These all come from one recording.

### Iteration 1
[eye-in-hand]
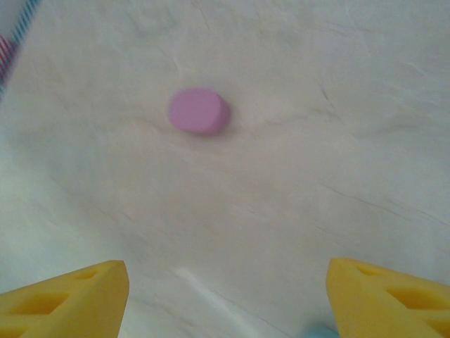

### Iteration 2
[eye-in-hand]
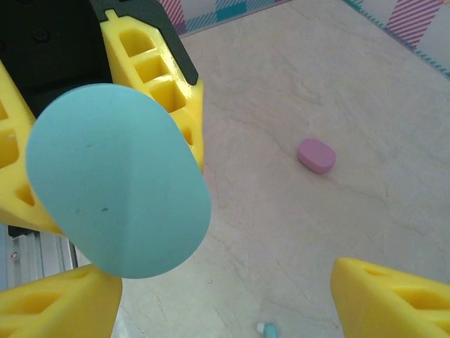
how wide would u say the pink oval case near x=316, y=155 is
58 mm
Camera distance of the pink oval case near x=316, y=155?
419 mm
